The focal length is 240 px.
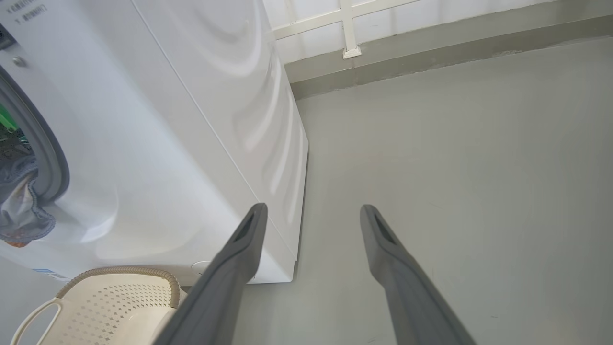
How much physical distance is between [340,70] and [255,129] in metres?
0.479

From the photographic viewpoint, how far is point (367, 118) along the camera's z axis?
0.600 metres

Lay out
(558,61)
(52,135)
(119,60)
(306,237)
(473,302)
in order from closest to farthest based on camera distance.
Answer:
(119,60) < (52,135) < (473,302) < (306,237) < (558,61)

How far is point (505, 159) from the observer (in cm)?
41.4

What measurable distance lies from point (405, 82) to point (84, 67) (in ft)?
2.267

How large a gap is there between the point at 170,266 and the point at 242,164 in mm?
211

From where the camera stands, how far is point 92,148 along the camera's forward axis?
0.601 ft

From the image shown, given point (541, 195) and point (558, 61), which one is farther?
point (558, 61)

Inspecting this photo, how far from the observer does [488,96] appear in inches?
20.97

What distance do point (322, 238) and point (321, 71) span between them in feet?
1.665

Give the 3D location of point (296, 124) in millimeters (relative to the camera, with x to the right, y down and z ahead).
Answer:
(-21, -98, 498)

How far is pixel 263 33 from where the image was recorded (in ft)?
1.227

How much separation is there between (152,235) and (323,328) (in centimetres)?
25.6

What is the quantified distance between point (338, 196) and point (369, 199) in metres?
0.061

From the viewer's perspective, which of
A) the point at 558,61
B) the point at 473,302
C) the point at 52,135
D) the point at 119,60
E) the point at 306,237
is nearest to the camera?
the point at 119,60

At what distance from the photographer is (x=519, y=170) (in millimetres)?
390

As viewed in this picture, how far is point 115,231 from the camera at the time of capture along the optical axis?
0.271m

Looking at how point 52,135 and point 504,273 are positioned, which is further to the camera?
point 504,273

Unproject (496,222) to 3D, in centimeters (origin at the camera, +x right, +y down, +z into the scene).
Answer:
(28.7, 7.8, 34.8)

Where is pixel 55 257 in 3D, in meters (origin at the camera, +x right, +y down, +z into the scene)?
(-0.402, 0.139, 0.355)

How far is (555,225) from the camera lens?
0.318m

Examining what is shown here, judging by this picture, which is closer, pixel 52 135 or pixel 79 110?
pixel 79 110

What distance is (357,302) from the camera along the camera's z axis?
13.12 inches
